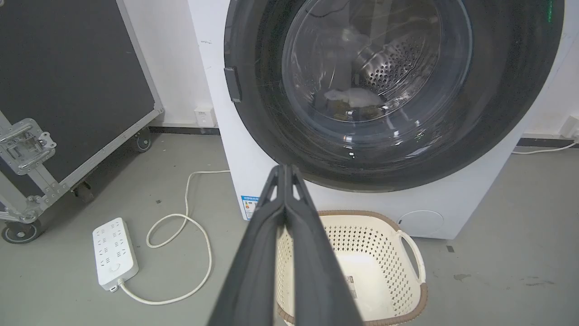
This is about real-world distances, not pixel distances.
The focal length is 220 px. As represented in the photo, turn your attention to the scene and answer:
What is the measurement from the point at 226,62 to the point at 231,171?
281 millimetres

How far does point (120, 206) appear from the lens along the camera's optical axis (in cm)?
83.6

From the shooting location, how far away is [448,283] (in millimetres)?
537

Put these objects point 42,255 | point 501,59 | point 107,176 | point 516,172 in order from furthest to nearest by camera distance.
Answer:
point 107,176 → point 516,172 → point 42,255 → point 501,59

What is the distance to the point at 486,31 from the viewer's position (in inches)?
11.58

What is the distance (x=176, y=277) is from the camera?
597 mm

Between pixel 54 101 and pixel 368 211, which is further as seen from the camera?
pixel 54 101

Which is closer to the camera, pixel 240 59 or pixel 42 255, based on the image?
pixel 240 59

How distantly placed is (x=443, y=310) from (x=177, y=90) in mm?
1278

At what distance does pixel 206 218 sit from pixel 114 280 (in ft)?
0.943

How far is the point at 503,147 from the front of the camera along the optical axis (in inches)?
16.19

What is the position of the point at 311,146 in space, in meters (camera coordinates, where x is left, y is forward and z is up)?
(-0.048, 0.459, 0.023)

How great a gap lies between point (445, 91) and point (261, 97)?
0.333 meters

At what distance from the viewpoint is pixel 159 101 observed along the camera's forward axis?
3.695ft

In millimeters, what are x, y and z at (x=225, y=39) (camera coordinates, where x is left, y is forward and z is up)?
(103, 361, 196)

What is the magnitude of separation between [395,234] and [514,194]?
595 mm

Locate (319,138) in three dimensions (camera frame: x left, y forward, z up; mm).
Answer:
(-66, 468, 41)

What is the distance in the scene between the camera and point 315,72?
0.427m

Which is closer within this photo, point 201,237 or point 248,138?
point 248,138

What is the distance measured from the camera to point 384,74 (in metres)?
0.408

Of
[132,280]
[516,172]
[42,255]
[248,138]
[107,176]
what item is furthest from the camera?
[107,176]

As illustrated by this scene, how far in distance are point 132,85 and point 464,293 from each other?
1.360 m

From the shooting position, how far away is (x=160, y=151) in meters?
1.129
